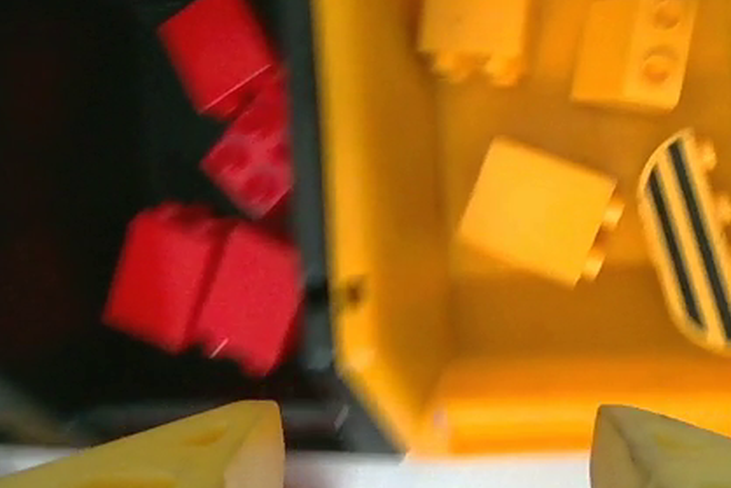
Q: In a left-right flipped copy of this picture, which side would the red lego near column 217, row 46 be on relative to the yellow-orange lego near column 541, row 209, left or right?
A: right
Q: If the arm was aimed at the yellow-orange lego near column 541, row 209 but stopped at the red lego near column 217, row 46, on which side of its target did it miss, right or left?
A: left
